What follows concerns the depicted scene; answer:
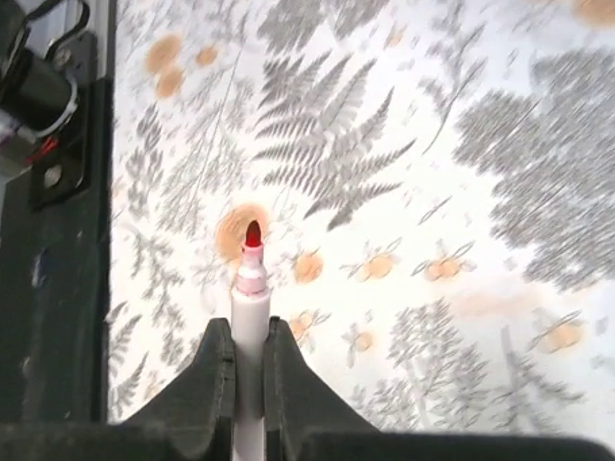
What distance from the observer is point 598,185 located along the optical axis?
0.864ft

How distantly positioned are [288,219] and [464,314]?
121 millimetres

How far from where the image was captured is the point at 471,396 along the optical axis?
0.247 meters

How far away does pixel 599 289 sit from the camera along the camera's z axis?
244 millimetres

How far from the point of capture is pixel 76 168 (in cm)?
44.4

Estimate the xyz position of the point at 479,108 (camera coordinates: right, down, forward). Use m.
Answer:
(0.094, -0.067, 0.308)

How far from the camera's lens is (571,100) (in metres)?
0.287

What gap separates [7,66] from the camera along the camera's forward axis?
40.4cm

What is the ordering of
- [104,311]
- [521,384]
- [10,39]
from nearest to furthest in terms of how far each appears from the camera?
[521,384]
[104,311]
[10,39]

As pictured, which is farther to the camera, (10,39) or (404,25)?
(10,39)

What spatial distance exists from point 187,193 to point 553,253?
0.784ft

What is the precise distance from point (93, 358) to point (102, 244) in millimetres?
93

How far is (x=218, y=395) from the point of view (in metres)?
0.089

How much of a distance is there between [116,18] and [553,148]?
0.435 metres

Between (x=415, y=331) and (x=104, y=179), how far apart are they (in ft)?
0.970

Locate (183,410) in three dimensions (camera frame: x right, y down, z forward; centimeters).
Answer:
(-2.0, 2.8, 8.1)

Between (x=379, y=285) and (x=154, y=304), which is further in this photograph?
(x=154, y=304)

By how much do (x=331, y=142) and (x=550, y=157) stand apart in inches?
4.95

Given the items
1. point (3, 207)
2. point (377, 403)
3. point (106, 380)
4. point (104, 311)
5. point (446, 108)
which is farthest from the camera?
point (3, 207)

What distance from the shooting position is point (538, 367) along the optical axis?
241 millimetres

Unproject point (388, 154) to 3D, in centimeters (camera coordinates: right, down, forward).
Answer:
(4.7, -4.4, 32.1)

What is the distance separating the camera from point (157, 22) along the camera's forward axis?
490mm

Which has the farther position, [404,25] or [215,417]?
[404,25]
